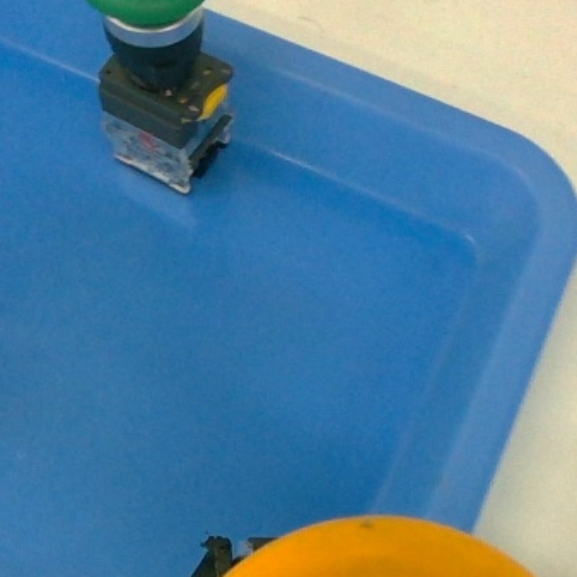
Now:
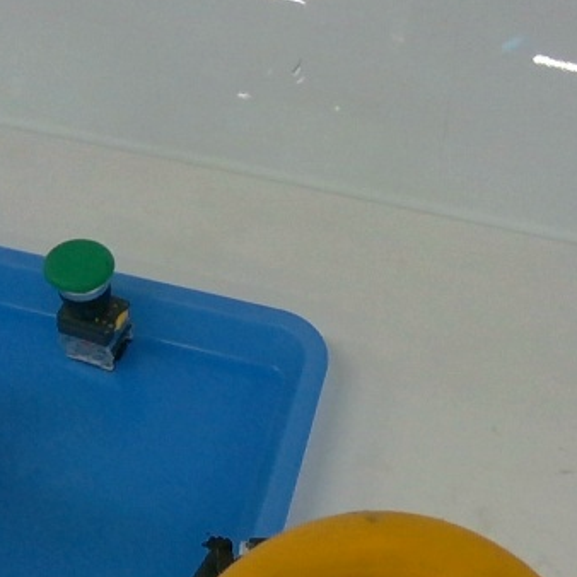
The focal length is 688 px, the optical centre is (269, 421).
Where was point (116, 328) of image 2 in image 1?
[203, 117]
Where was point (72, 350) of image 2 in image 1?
[123, 148]
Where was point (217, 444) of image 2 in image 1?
[344, 357]
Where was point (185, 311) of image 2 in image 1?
[326, 103]
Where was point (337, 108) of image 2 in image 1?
out of view
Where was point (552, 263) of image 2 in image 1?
out of view
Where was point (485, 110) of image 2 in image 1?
out of view
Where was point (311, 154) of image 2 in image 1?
out of view
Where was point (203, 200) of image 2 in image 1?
out of view
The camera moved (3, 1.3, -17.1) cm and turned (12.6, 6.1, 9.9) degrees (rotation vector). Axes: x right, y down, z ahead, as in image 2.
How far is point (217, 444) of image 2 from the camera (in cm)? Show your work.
Match in image 1: (344, 357)
Lens distortion: small
With the camera's turn undone = (344, 357) rotated by (-12.6, -6.1, -9.9) degrees = (272, 503)
Disparity in y = 503 - 444 = 59 px
Pixels from centre = 503 - 421 = 82 px
Depth = (focal length * move down - pixels from centre * move ahead) / disparity = (688 * 1.3 - 82 * (-17.1)) / 59 = (894.4 - (-1402.2)) / 59 = 2296.6 / 59 = 38.9 cm
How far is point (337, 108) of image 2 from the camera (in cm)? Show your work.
Match in image 1: out of view, so can't triangulate
Depth by eye ~ 51.1 cm
